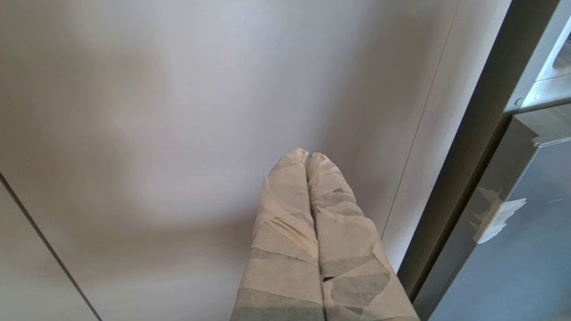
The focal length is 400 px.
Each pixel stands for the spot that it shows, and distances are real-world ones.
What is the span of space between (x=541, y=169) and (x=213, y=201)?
42.2 cm

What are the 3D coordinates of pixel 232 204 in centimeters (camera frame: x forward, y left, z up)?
(49.9, 6.7, -5.6)

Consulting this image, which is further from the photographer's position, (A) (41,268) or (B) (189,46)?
(A) (41,268)

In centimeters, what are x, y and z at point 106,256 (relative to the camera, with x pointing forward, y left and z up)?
(48.0, 22.3, -11.9)

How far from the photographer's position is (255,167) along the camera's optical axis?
18.40 inches

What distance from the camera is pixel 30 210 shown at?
0.40 m

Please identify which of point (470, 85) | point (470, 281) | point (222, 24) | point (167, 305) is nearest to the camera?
point (222, 24)

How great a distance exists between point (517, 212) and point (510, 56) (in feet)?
0.75

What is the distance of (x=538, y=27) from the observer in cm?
46.1

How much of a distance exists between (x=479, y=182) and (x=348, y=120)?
0.878 feet

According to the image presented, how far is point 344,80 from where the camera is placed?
43.0 centimetres

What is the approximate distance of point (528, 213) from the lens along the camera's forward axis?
1.978 ft

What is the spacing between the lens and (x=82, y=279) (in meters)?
0.49

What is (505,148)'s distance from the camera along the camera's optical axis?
54.6cm

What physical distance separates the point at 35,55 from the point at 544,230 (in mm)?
750

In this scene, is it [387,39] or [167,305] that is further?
[167,305]

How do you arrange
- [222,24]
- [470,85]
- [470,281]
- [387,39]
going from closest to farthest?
[222,24]
[387,39]
[470,85]
[470,281]

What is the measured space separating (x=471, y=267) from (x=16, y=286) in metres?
0.68

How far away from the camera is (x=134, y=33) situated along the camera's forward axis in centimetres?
32.1

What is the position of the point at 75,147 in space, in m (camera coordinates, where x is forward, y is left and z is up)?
(0.368, 0.198, 0.013)

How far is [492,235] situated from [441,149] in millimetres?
165

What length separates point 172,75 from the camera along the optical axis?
1.169 ft

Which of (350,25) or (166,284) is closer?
(350,25)
